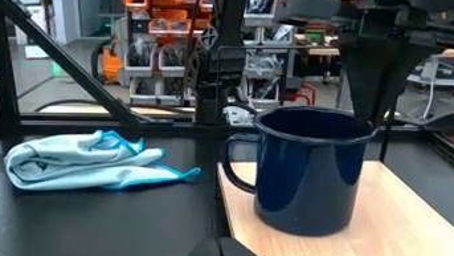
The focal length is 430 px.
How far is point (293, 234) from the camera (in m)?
0.37
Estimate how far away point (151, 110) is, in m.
0.83
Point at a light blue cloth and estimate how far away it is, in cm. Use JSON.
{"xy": [73, 161], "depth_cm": 56.0}
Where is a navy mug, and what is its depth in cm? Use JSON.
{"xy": [311, 141], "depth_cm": 33.9}
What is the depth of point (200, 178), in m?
0.58
